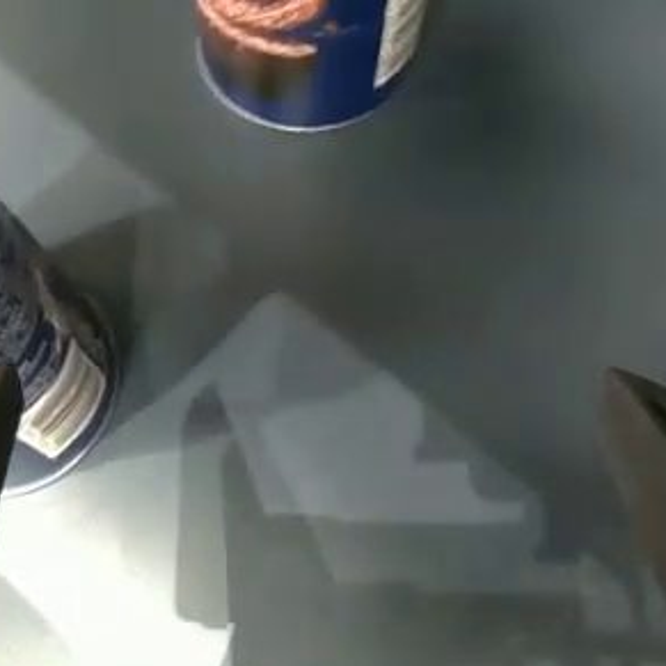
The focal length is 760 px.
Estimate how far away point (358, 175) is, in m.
0.232
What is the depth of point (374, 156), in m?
0.234
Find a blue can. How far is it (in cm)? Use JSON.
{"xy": [305, 58], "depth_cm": 21.1}
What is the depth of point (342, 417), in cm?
21.2
